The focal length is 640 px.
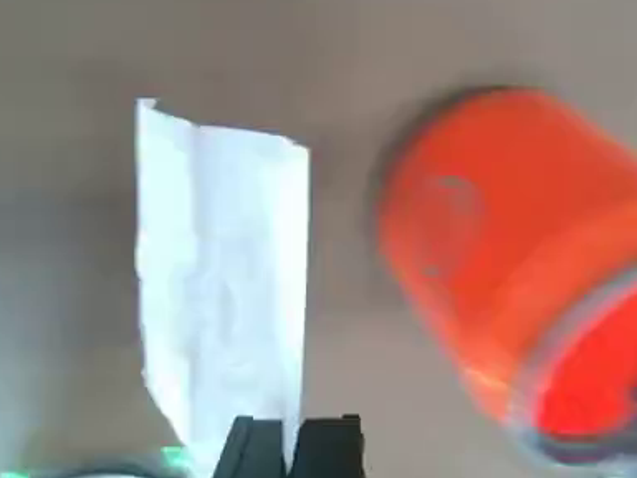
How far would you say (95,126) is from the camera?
0.40 m

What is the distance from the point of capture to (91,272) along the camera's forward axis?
0.45 m

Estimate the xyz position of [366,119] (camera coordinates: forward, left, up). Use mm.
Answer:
(448, -34, 83)

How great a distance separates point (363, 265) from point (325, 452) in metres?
0.39

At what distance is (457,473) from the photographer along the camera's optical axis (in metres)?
0.73

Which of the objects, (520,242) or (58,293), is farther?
(58,293)

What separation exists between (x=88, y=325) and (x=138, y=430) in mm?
126

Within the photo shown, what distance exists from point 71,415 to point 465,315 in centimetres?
33.7

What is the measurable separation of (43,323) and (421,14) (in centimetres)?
34.0

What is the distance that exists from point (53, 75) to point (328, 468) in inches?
12.95

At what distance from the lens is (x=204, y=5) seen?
378mm

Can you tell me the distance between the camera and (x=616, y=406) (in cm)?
39.6

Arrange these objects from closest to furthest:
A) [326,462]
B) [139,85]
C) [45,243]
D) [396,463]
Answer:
[326,462], [139,85], [45,243], [396,463]

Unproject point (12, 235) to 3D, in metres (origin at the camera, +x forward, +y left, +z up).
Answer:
(0.422, 0.200, 0.002)

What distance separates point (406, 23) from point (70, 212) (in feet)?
0.83

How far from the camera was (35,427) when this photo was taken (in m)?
0.52

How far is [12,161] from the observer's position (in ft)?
1.30

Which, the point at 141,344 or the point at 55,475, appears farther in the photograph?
the point at 55,475

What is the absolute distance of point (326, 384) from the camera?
583 mm

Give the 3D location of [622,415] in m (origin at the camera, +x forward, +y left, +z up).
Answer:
(0.396, -0.193, -0.112)

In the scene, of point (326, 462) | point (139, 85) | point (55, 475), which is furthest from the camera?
point (55, 475)

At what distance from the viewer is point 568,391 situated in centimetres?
38.9

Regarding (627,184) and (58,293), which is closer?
(627,184)
